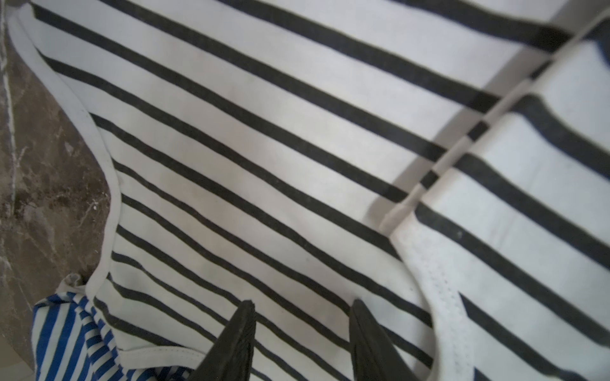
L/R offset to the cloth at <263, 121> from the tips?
left: 1.6 centimetres
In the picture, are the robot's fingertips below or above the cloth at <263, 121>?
below
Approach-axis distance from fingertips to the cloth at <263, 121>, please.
~2.8 centimetres
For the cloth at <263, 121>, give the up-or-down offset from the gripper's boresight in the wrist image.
up: 7.2 centimetres
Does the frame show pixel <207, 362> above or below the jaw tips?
below
